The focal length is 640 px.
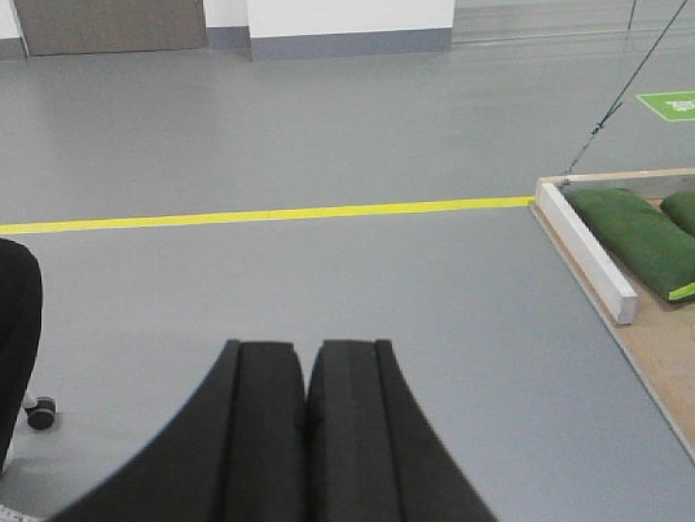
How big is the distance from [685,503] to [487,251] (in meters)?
0.753

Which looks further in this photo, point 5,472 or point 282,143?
point 282,143

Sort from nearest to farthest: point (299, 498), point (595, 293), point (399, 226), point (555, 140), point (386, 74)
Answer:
point (299, 498) < point (595, 293) < point (399, 226) < point (555, 140) < point (386, 74)

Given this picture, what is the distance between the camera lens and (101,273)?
5.494 ft

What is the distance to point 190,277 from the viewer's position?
5.427 ft

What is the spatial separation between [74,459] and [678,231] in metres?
1.439

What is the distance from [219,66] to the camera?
2999 mm

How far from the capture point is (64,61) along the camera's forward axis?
3158mm

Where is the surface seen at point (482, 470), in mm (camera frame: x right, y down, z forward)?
(235, 368, 1175)

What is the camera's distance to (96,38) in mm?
3185

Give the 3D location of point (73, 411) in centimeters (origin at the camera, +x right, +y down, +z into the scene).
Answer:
(-55.7, 30.5, 129.8)

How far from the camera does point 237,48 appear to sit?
3.213 metres

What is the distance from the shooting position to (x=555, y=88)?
8.659 feet

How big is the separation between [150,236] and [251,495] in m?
1.816

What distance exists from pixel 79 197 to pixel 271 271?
2.592ft

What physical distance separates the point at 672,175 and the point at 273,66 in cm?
183.1

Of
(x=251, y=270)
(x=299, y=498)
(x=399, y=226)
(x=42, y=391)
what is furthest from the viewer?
(x=399, y=226)

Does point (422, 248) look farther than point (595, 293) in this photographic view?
Yes

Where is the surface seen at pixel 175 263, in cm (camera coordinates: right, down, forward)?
(-46.4, 0.8, 170.6)

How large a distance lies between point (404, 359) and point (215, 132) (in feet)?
4.534

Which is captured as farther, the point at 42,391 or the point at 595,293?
the point at 595,293

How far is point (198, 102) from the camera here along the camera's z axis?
2649mm

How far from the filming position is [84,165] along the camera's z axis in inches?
87.00
